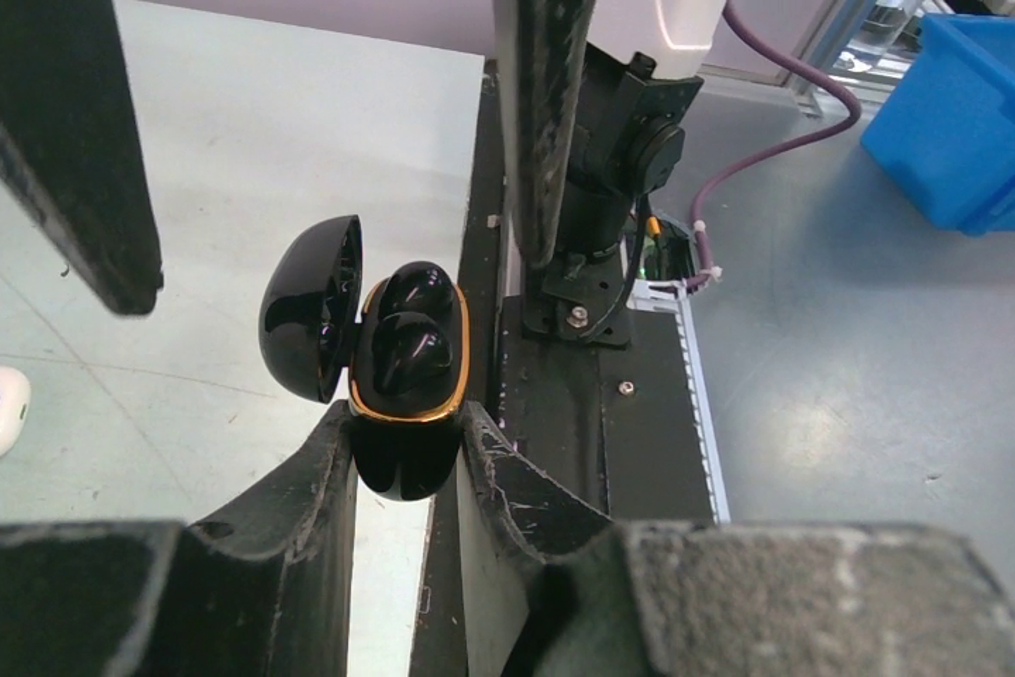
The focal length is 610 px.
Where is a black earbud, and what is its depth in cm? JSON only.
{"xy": [412, 349], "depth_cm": 10.8}
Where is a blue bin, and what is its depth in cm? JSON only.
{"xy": [939, 137], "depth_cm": 49.8}
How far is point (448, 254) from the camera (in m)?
0.432
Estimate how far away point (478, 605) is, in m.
0.091
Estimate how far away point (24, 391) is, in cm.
31.5
